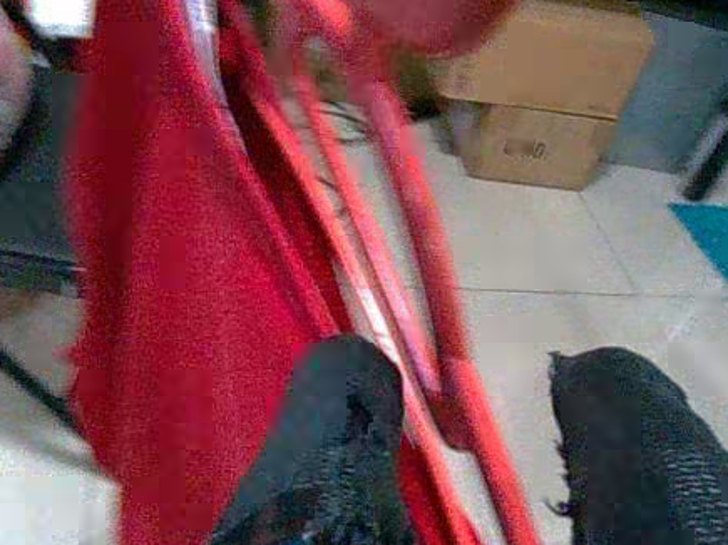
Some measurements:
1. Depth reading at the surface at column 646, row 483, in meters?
0.064
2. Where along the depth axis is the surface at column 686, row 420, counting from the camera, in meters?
0.070
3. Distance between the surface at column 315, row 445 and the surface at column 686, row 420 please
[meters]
0.041
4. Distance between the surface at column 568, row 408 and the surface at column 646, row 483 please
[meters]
0.023
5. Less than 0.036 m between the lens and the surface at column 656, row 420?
no
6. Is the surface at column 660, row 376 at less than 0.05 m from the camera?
no
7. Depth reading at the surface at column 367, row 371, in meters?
0.083
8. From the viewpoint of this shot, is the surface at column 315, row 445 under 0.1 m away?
yes
